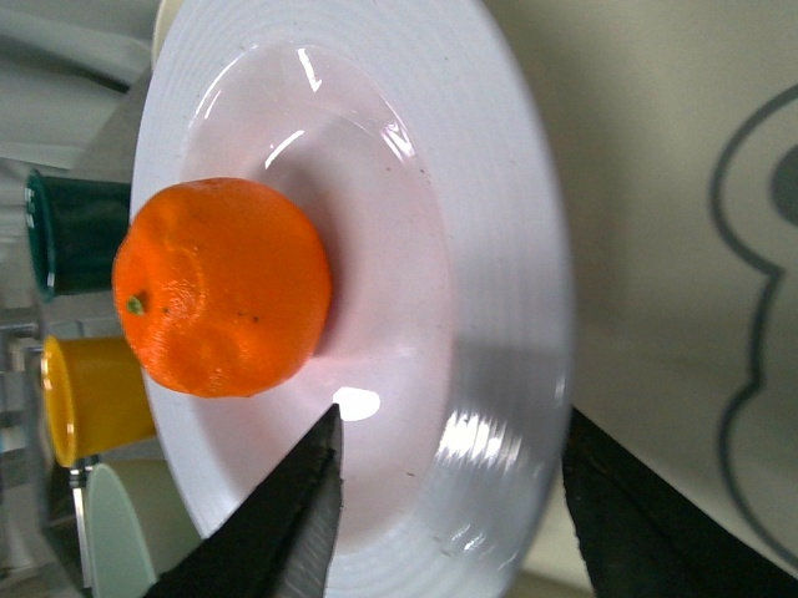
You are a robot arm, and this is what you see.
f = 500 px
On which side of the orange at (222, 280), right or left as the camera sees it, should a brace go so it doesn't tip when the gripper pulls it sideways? right
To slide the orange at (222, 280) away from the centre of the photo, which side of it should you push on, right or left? right
